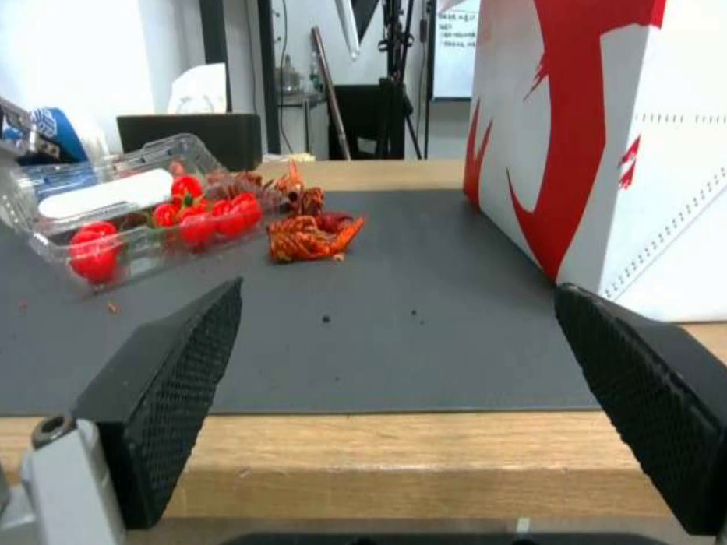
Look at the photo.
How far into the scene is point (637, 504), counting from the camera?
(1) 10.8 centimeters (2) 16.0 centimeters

(2)

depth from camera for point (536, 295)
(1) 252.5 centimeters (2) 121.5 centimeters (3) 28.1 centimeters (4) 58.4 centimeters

(3)

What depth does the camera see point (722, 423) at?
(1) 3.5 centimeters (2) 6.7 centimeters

(2)

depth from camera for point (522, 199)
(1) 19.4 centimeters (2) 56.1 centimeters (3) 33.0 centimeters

(3)

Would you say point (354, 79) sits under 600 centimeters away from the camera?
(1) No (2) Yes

(2)

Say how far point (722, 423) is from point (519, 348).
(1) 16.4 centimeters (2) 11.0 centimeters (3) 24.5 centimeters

(1)

